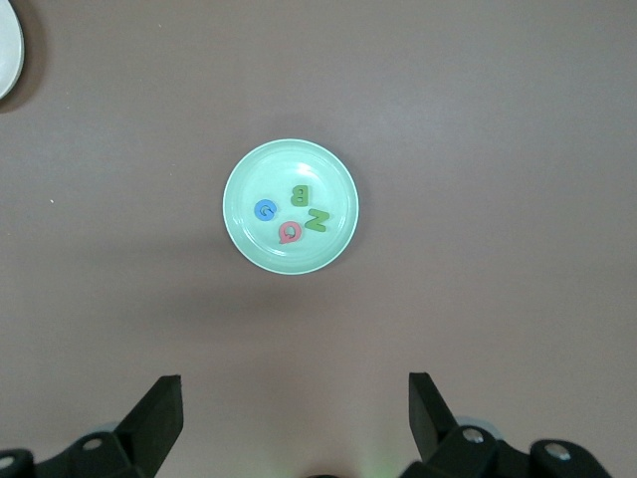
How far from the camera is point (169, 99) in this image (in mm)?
564

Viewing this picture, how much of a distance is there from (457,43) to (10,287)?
0.787m

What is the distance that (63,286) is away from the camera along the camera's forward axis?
0.618 metres

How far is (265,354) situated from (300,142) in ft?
1.114

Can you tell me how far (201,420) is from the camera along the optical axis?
65.2 cm

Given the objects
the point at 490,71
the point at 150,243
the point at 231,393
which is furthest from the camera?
the point at 231,393

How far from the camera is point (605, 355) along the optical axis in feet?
2.016

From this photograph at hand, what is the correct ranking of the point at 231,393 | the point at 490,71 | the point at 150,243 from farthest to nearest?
the point at 231,393 → the point at 150,243 → the point at 490,71

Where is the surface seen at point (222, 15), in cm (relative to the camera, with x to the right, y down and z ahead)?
(-14.0, -32.0, 54.3)

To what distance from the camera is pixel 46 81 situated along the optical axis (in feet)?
1.851

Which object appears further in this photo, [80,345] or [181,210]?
[80,345]

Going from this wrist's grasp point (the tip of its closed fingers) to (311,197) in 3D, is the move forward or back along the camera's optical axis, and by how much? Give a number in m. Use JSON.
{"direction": "forward", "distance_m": 0.416}

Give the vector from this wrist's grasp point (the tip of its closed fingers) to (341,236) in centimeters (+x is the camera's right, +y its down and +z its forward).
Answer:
(4.2, -6.6, 41.3)

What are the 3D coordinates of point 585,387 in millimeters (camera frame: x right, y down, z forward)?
(434, 241, 625)

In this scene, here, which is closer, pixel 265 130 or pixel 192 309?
pixel 265 130

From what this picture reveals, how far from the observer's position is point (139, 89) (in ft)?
1.846

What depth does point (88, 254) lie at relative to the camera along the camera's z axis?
0.608m

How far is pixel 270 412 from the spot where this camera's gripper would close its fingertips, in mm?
540

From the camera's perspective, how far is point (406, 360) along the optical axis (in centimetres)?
62.4

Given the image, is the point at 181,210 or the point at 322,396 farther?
the point at 322,396

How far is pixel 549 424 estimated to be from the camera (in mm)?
637

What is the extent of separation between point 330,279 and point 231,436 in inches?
12.87

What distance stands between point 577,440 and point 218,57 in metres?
0.839

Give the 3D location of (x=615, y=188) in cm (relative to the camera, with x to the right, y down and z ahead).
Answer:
(44.0, -7.8, 56.9)

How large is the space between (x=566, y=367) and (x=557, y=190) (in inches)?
11.39

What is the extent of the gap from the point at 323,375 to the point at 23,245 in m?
0.526

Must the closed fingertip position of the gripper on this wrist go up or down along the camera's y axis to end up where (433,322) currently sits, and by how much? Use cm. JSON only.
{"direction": "down", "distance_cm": 7.0}
